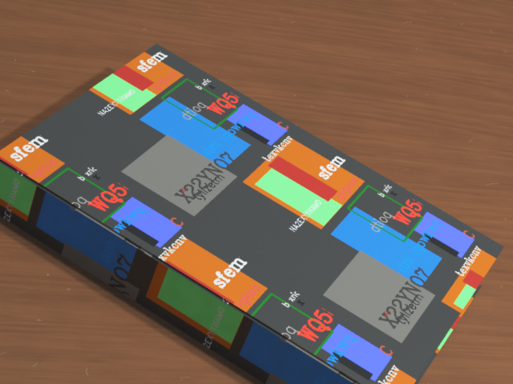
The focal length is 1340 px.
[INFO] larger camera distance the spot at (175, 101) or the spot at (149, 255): the spot at (175, 101)
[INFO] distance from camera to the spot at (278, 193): 60.9 centimetres
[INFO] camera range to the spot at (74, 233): 56.4 centimetres
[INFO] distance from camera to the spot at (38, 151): 57.8 centimetres
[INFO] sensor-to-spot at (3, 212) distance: 57.8 centimetres
